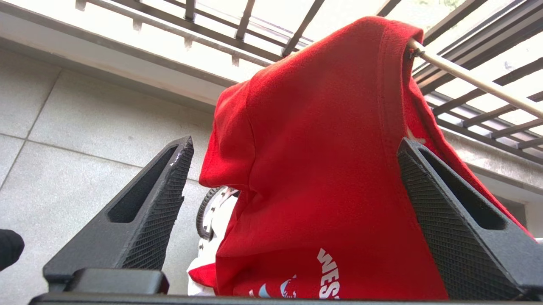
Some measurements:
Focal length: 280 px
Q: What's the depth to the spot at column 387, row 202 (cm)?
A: Approximately 13.7 centimeters
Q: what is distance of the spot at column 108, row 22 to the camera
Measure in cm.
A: Approximately 61.7 centimeters
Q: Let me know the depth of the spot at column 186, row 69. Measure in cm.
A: Approximately 66.6 centimeters
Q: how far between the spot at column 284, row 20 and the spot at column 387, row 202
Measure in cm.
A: Approximately 68.2 centimeters
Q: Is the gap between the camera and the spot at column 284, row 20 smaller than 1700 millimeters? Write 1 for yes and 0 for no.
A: 1
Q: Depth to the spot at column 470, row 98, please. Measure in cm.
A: Approximately 77.3 centimeters
